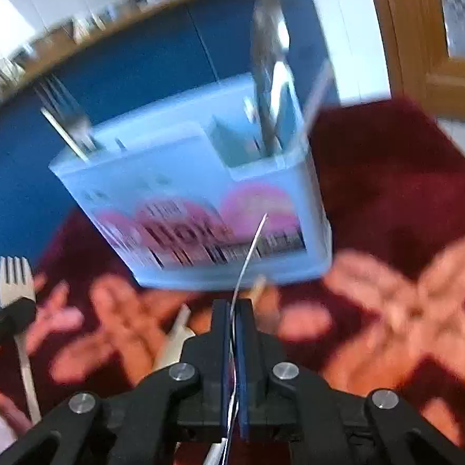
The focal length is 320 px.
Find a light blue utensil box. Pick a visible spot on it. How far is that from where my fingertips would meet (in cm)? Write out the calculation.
Where the fingertips would meet: at (231, 315), depth ≈ 12.9 cm
Light blue utensil box: at (176, 186), depth ≈ 20.2 cm
Ahead = object depth − fingertip depth = 20.2 − 12.9 = 7.3 cm
Right of the fingertips ≈ -3.4 cm
Down from the fingertips ≈ -6.3 cm
Distance = √(ahead² + right² + down²) = √(7.3² + (-3.4)² + (-6.3)²) = 10.2 cm
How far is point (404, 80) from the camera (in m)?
1.229
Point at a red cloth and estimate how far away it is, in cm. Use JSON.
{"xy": [401, 195], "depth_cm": 27.0}
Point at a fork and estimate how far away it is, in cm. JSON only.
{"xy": [13, 271], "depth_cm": 19.0}
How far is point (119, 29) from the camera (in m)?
0.651
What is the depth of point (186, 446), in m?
0.167
